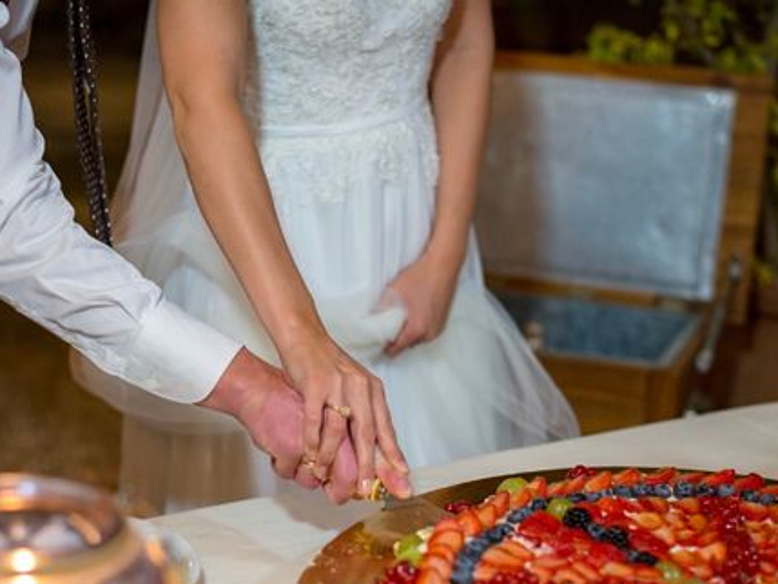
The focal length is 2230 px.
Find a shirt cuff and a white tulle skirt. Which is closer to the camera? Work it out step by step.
Shirt cuff: at (178, 354), depth ~ 167.9 cm
White tulle skirt: at (349, 278), depth ~ 216.7 cm
Comparison: 167.9 < 216.7
Closer: shirt cuff
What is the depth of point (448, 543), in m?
1.550
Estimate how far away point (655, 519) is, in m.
1.645
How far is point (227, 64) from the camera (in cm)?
185.9
